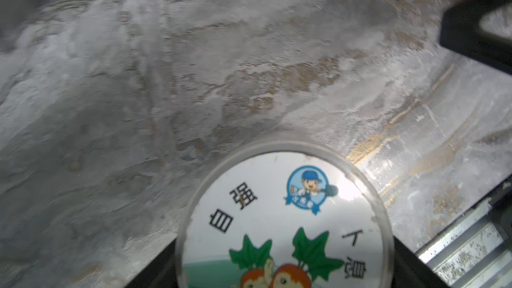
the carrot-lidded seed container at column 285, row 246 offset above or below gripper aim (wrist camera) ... up: 0.02 m
